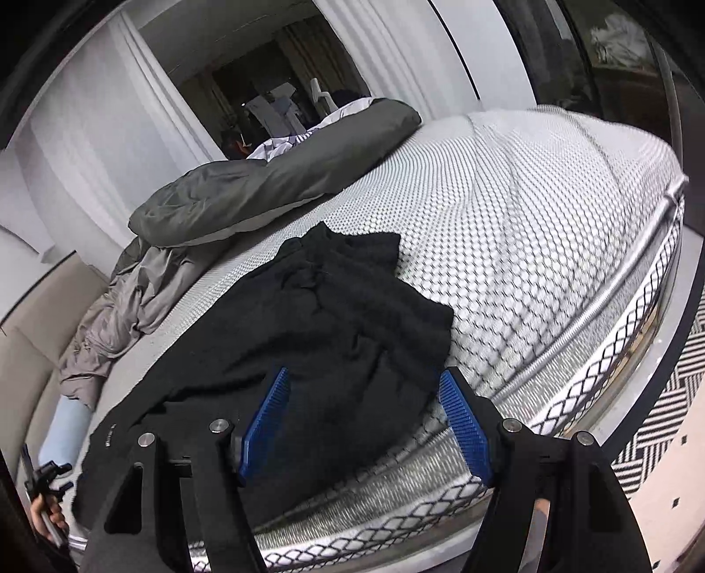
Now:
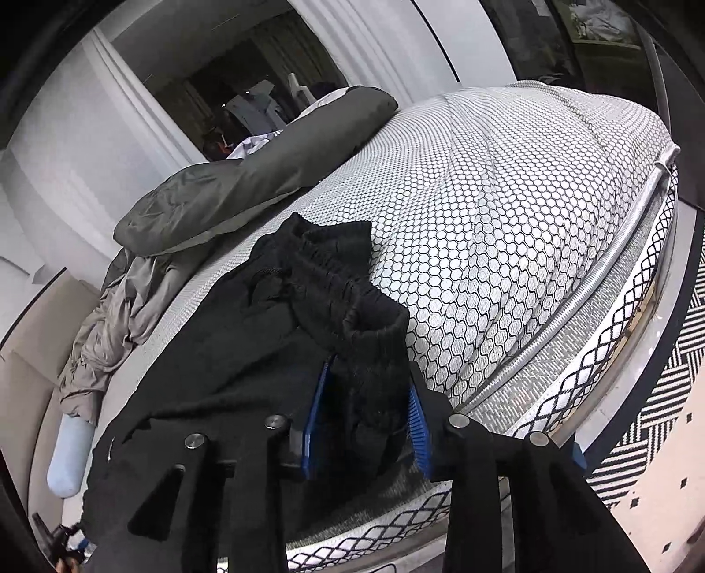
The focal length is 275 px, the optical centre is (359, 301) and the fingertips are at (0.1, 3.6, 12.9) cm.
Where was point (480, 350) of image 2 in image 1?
[501, 355]
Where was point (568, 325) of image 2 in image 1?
[576, 339]
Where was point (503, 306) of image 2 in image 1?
[523, 318]
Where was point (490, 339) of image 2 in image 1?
[510, 346]
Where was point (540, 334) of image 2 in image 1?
[552, 345]
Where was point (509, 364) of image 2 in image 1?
[523, 370]
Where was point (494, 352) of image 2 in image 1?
[513, 358]
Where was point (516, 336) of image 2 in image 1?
[532, 345]
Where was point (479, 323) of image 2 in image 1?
[504, 332]
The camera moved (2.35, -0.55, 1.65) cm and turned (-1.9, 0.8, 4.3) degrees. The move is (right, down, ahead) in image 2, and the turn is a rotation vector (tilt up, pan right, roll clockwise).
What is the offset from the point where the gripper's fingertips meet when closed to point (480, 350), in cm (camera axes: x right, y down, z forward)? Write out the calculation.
Same point in image 1: (501, 355)
Lens distortion: too large to triangulate
Estimated depth ≈ 15.2 cm
Right of the camera ≈ 7.2 cm
Down from the camera ≈ 2.9 cm
From the fingertips = (right, down, depth) − fingertips = (7.2, 2.9, 15.2) − (0.1, 3.6, 12.9) = (7.1, -0.7, 2.3) cm
Is that point where the fingertips would close? no
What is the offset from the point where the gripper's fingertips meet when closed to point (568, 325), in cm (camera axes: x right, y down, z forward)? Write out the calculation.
Same point in image 1: (576, 339)
Lens distortion: noticeable, but triangulation still works here
With the camera's turn undone = (576, 339) rotated by (1.9, -0.8, -4.3) degrees = (571, 313)
Parallax in y = 313 − 325 = -12 px
Pixels from centre = 313 − 301 = 12 px
Depth = (focal length × move down − pixels from centre × move ahead) ÷ parallax = (275 × (-0.55) − 12 × 1.65) ÷ (-12) = (-151.25 − 19.8) ÷ (-12) = -171.05 ÷ (-12) = 14.3 cm
Right of the camera ≈ 13.8 cm
Down from the camera ≈ 1.6 cm
From the fingertips = (right, down, depth) − fingertips = (13.8, 1.6, 14.3) − (0.1, 3.6, 12.9) = (13.7, -2.0, 1.4) cm
Is that point where the fingertips would close? no
